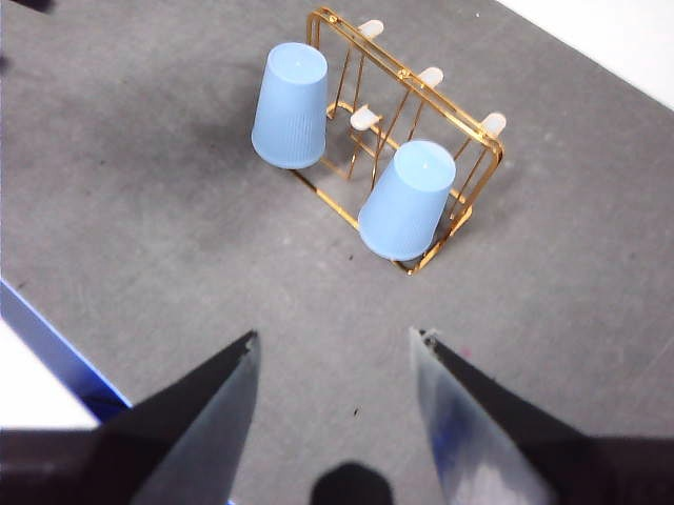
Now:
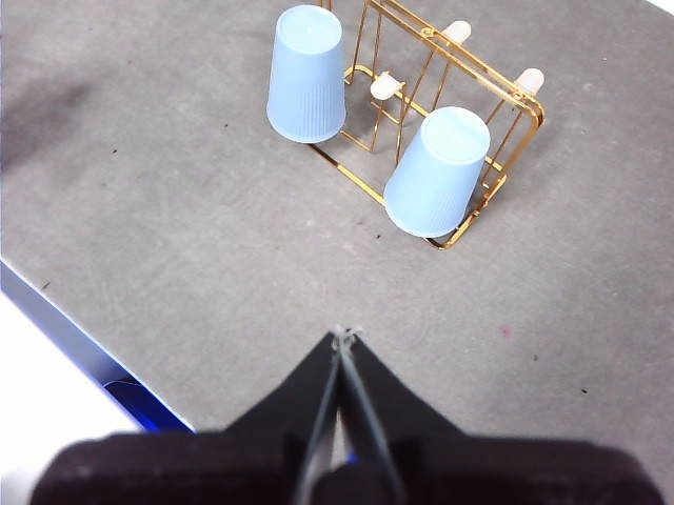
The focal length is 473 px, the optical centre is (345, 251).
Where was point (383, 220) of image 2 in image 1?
[356, 243]
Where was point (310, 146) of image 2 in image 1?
[291, 171]
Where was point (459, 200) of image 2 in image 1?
[427, 226]
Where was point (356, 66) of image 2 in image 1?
[338, 103]
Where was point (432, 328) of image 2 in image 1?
[397, 347]
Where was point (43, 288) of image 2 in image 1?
[19, 288]
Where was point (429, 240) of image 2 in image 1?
[398, 264]
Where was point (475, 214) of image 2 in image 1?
[441, 243]
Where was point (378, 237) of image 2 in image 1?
[351, 258]
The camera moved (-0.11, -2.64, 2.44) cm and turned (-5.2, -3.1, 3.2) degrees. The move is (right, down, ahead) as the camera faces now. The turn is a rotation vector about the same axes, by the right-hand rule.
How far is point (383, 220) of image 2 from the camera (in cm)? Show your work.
In image 1: (356, 243)
Lens distortion: small
Corrected for the turn = (356, 243) rotated by (5.2, 3.1, -3.2) degrees = (380, 198)
Disparity in y = 198 - 220 = -22 px
Pixels from centre = 198 - 251 = -53 px
Depth = (focal length · move down - pixels from centre · move ahead) / disparity = (473 · (-2.64) - (-53) · 2.44) / (-22) = (-1248.72 - (-129.32)) / (-22) = -1119.4 / (-22) = 50.9 cm
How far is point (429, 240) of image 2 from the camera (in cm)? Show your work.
In image 1: (398, 264)
Lens distortion: small
Corrected for the turn = (398, 264) rotated by (5.2, 3.1, -3.2) degrees = (424, 217)
Disparity in y = 217 - 240 = -23 px
Pixels from centre = 217 - 251 = -34 px
Depth = (focal length · move down - pixels from centre · move ahead) / disparity = (473 · (-2.64) - (-34) · 2.44) / (-23) = (-1248.72 - (-82.96)) / (-23) = -1165.76 / (-23) = 50.7 cm
